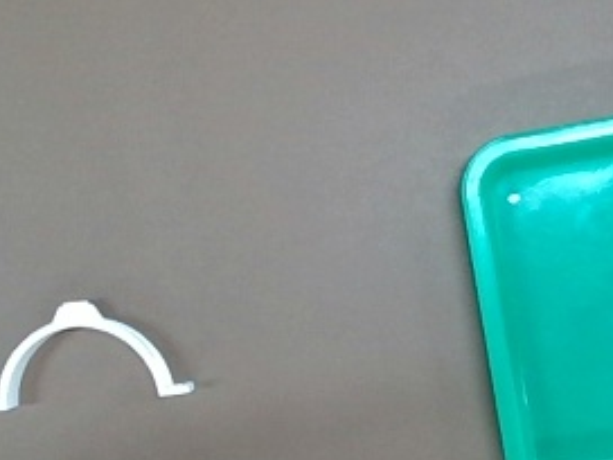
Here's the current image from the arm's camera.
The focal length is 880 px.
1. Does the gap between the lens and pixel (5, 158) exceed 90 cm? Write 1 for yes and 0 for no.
0
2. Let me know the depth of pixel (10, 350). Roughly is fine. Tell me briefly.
65 cm.
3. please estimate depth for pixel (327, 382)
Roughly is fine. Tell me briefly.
Looks like 62 cm.
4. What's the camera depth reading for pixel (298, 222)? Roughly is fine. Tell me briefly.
63 cm or so.
